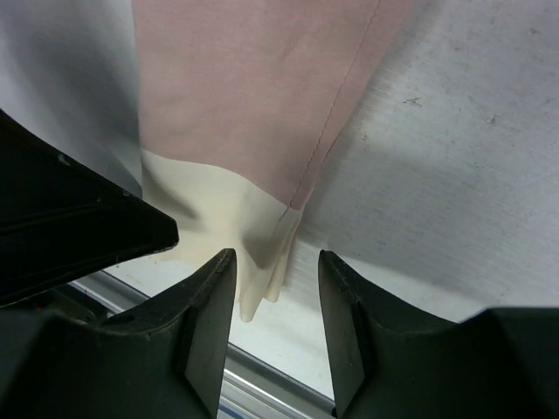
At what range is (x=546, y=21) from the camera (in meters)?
0.09

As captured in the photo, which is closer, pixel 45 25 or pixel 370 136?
pixel 370 136

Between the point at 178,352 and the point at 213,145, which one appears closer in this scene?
the point at 178,352

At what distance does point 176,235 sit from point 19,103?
4.88 inches

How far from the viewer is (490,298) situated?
0.14 meters

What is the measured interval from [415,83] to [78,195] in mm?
129

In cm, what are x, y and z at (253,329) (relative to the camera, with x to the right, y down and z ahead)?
(-1.5, 7.6, 21.4)

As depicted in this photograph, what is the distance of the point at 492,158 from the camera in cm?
11.0

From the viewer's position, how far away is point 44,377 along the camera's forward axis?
0.118 feet

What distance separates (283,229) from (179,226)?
0.06 meters

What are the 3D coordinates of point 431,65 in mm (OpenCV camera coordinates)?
(47, -43, 103)

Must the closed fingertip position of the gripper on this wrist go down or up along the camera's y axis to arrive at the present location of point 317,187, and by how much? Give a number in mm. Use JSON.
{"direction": "up", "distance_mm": 27}

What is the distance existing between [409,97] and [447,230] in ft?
0.17

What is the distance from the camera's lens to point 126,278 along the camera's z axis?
0.803 ft

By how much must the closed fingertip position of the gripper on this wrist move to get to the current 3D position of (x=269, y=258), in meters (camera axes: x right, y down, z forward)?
(-0.001, 0.006, 0.023)

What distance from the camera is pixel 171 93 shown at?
0.475 feet

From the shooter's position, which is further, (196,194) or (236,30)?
(196,194)

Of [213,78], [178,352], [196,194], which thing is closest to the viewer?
[178,352]

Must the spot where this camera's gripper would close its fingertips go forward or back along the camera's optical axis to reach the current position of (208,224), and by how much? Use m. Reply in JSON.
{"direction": "forward", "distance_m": 0.030}

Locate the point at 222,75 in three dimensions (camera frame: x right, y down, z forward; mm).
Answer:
(-21, -51, 133)

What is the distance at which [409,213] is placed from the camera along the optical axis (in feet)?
0.43

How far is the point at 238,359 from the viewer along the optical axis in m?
0.24

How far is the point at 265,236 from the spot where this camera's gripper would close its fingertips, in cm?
1.8

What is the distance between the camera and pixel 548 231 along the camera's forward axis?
11.5 cm

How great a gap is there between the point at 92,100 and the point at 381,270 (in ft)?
0.52

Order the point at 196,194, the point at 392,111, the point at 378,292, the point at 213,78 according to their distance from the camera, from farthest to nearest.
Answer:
the point at 196,194 → the point at 213,78 → the point at 392,111 → the point at 378,292

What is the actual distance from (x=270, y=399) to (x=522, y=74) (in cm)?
25.2
